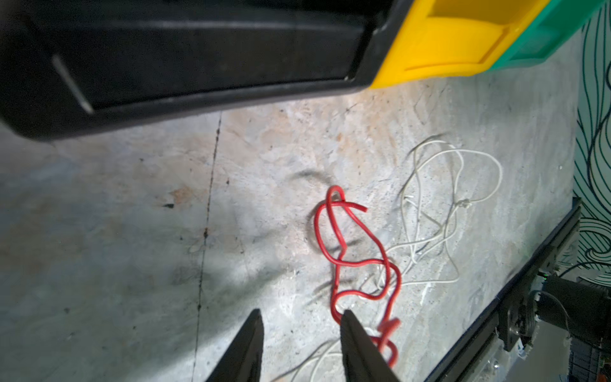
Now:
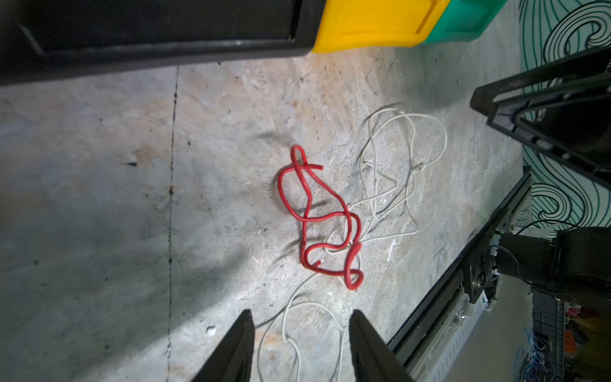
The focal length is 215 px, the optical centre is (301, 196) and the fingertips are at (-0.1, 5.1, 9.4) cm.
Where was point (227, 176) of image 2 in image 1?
[264, 216]
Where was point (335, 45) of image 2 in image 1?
[394, 81]
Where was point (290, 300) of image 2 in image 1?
[317, 348]
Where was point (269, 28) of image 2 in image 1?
[327, 69]
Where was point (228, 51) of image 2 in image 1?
[282, 94]
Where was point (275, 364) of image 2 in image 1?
out of view
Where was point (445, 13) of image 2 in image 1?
[516, 41]
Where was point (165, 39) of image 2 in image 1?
[218, 87]
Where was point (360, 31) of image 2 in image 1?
[422, 65]
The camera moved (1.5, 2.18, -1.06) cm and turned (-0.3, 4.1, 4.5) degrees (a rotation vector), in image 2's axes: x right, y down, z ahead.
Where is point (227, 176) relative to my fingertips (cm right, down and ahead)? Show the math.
Same point in image 1: (264, 216)
Lens distortion: small
Corrected for the turn = (264, 216) rotated by (0.3, -4.1, -4.5) degrees = (250, 219)
Parallax in y = 219 − 176 = 43 px
Pixels from centre = 219 − 196 = 23 px
Depth = (focal length × move down − pixels from centre × move ahead) ÷ parallax = (215 × 2.18 − 23 × (-1.06)) ÷ 43 = (468.7 − (-24.38)) ÷ 43 = 493.08 ÷ 43 = 11.5 cm
Right of the camera = (x − centre x) × depth ÷ focal length = (227 − 301) × 11.5 ÷ 215 = -4.0 cm
Down from the camera = (y − centre y) × depth ÷ focal length = (176 − 196) × 11.5 ÷ 215 = -1.1 cm
Offset = (right, down, depth) − fingertips = (-4.0, -1.1, 11.5) − (-0.1, 5.1, 9.4) = (-3.9, -6.2, 2.1) cm
Between the fingers? no
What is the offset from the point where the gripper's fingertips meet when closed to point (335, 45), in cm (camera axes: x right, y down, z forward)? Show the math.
Same point in image 1: (394, 81)
Lens distortion: small
Corrected for the turn = (394, 81) rotated by (0.3, -4.1, -4.5) degrees = (367, 76)
Parallax in x = 367 − 335 = 32 px
Pixels from centre = 367 − 301 = 66 px
Depth = (focal length × move right − pixels from centre × move ahead) ÷ parallax = (215 × 1.5 − 66 × (-1.06)) ÷ 32 = (322.5 − (-69.96)) ÷ 32 = 392.46 ÷ 32 = 12.3 cm
Right of the camera ≈ 2.0 cm
Down from the camera ≈ -8.1 cm
Offset = (right, down, depth) − fingertips = (2.0, -8.1, 12.3) − (-0.1, 5.1, 9.4) = (2.1, -13.2, 2.9) cm
Between the fingers? no
